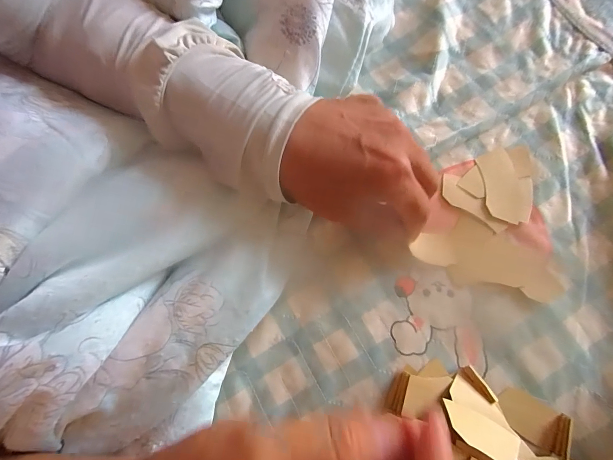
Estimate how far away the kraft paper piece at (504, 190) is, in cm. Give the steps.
Edges: (518, 146), (518, 224)
Actual span: about 6.1 cm
Span in pixels = 224 - 146 = 78 px
Focal length: about 320 px
Distance = focal length * actual span / span in pixels = 320 * 6.1 / 78 = 25.0 cm
